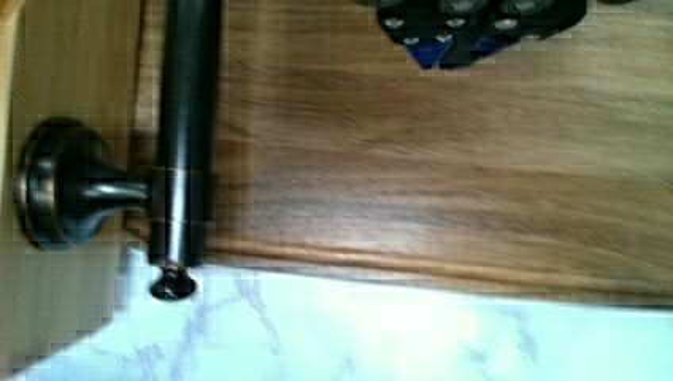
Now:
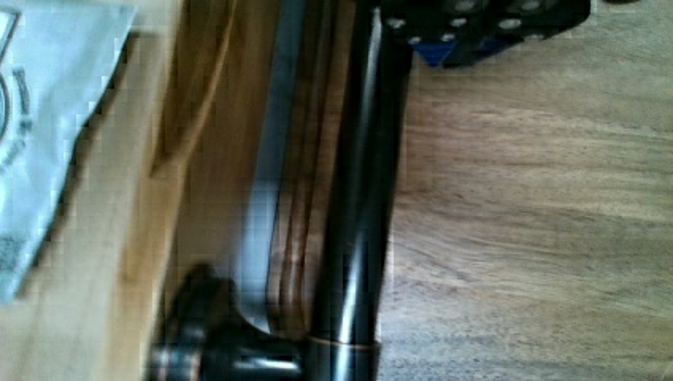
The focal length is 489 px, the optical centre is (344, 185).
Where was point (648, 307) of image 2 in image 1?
[401, 151]
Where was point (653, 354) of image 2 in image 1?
[404, 190]
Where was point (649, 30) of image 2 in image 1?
out of view
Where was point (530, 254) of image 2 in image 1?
[301, 111]
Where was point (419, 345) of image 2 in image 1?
hidden
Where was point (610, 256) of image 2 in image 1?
[370, 109]
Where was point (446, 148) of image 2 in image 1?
[228, 20]
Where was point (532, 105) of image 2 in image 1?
out of view
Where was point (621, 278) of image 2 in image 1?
[379, 128]
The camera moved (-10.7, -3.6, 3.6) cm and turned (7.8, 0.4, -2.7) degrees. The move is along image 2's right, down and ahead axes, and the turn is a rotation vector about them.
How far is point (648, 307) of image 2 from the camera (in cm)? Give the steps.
Match in image 1: (401, 151)
Lens distortion: small
Without the rotation = (401, 151) rotated by (-7.8, -0.4, 2.7) degrees = (398, 220)
Shift in x = 398 - 648 = -250 px
Pixels from centre = 398 - 344 = 54 px
Depth = (focal length * move right - pixels from centre * move ahead) / shift = (489 * (-10.7) - 54 * 3.6) / (-250) = (-5232.3 - 194.4) / (-250) = -5426.7 / (-250) = 21.7 cm
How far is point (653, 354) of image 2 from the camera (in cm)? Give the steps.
Match in image 1: (404, 190)
Lens distortion: small
Without the rotation = (404, 190) rotated by (-7.8, -0.4, 2.7) degrees = (399, 260)
Shift in x = 399 - 653 = -254 px
Pixels from centre = 399 - 344 = 55 px
Depth = (focal length * move right - pixels from centre * move ahead) / shift = (489 * (-10.7) - 55 * 3.6) / (-254) = (-5232.3 - 198) / (-254) = -5430.3 / (-254) = 21.4 cm
